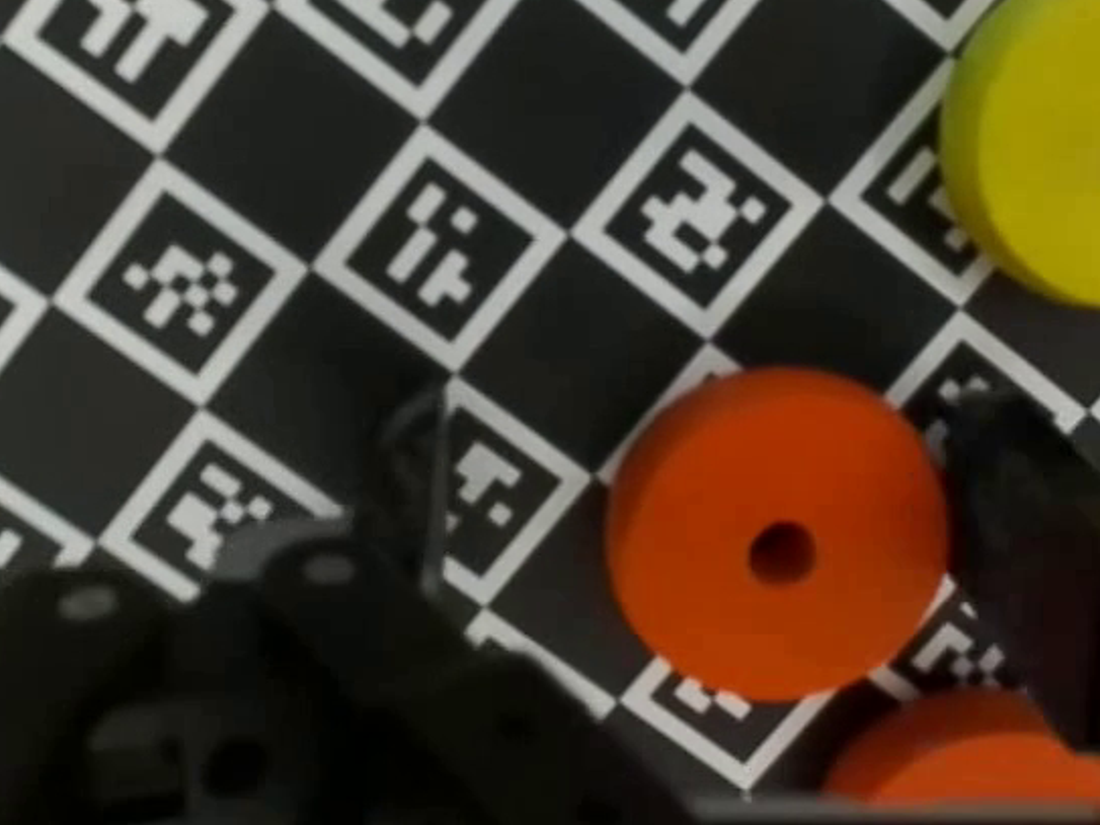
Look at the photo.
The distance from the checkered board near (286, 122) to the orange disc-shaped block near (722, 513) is 62 mm.
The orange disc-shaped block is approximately 36 mm in width.
